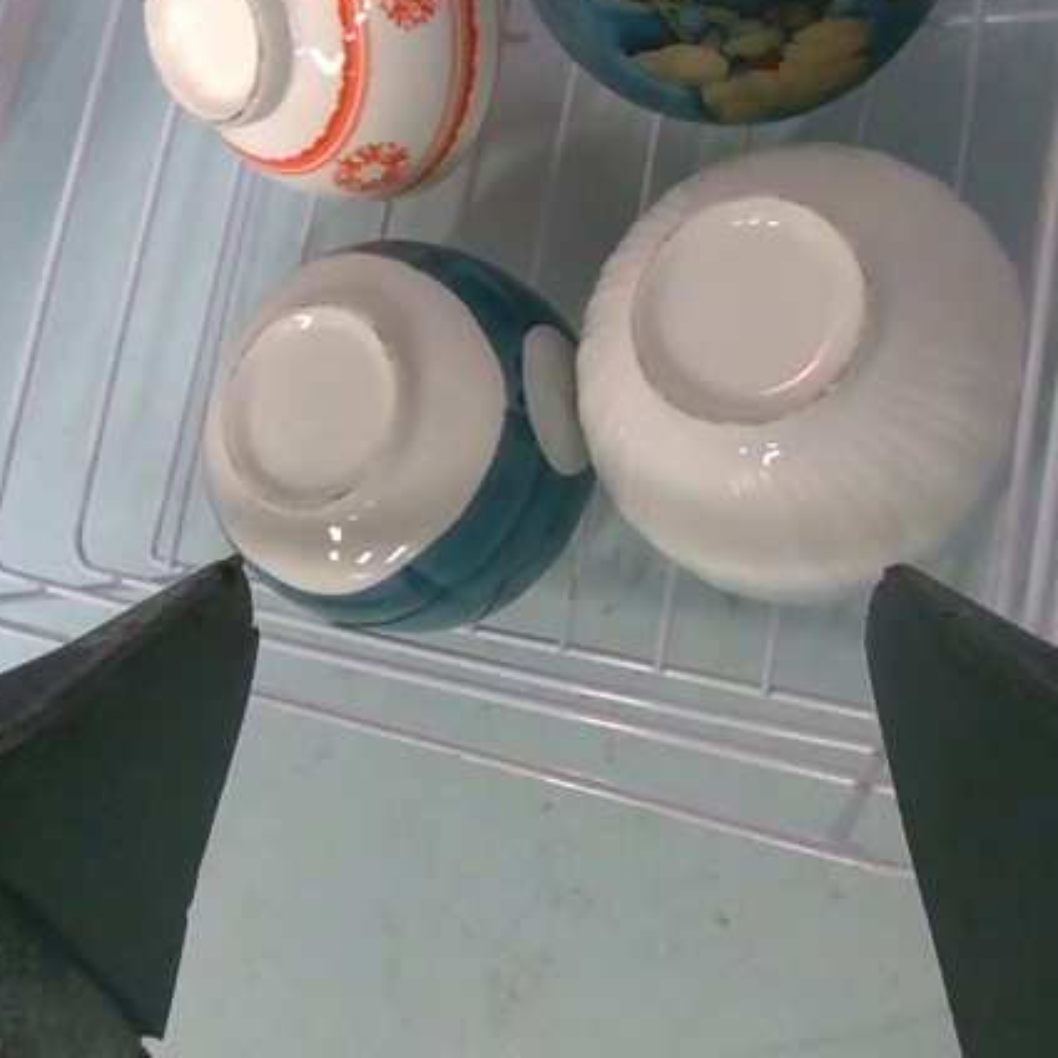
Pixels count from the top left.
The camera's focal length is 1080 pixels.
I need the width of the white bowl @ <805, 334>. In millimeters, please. about 102 millimeters
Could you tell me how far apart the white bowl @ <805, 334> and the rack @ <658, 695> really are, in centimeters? about 13.4 centimeters
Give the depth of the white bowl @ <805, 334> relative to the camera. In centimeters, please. about 22.7 centimeters
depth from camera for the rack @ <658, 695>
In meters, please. about 0.318 meters
